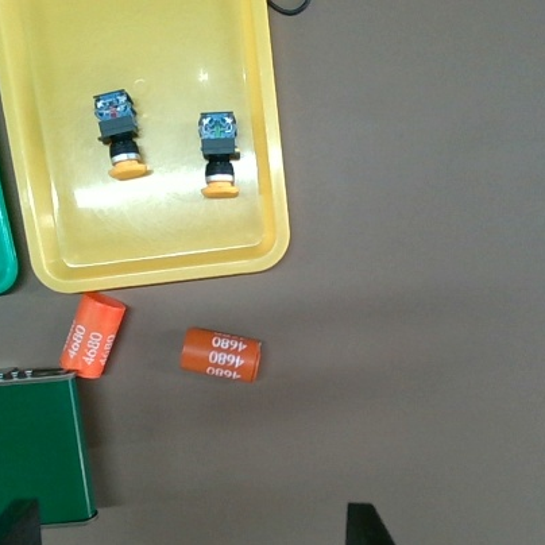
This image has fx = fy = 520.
The yellow tray at [189, 57] stays where it is. Does the orange cylinder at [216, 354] need to move up or down in the image to get there?
A: down
B: up

B

From what you can see, is the orange cylinder too wide to fit between fingers opened to 4 in?
A: No
B: Yes

A

Which way, right or left, should the yellow tray at [189, 57] be shifted to be centred horizontally in the image?
A: right
B: left

A

